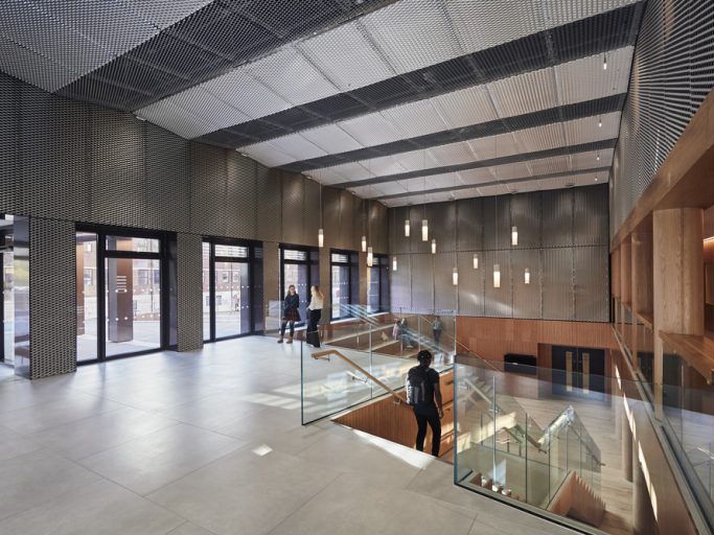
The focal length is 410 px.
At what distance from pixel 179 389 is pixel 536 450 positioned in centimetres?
470

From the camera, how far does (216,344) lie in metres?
9.51

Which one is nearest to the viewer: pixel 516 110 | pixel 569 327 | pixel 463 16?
pixel 463 16

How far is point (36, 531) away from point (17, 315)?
5264mm

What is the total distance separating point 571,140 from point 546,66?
3.61 m

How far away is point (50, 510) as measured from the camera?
2847 millimetres

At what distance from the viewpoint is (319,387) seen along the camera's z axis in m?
4.81

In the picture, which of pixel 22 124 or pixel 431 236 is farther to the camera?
pixel 431 236

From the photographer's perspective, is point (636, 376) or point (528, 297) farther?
point (528, 297)

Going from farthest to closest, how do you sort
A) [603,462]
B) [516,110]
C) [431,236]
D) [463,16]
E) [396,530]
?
[431,236], [516,110], [463,16], [603,462], [396,530]

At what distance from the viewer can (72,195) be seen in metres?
6.74

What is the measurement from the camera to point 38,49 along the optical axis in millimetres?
5110

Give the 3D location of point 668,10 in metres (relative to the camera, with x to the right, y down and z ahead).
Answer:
(2.51, -2.07, 3.32)

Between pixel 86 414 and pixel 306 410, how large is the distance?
8.69 feet

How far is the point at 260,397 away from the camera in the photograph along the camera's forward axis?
548cm

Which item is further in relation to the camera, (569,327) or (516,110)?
(569,327)

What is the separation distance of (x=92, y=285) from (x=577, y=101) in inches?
358

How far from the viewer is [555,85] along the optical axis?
624 cm

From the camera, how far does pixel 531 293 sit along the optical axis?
1334cm

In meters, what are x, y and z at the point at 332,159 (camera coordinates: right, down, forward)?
(-0.60, -2.70, 10.15)

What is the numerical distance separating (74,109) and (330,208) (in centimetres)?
752

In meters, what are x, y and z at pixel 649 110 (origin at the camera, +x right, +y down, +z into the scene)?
(3.01, -1.62, 4.23)

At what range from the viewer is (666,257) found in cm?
395
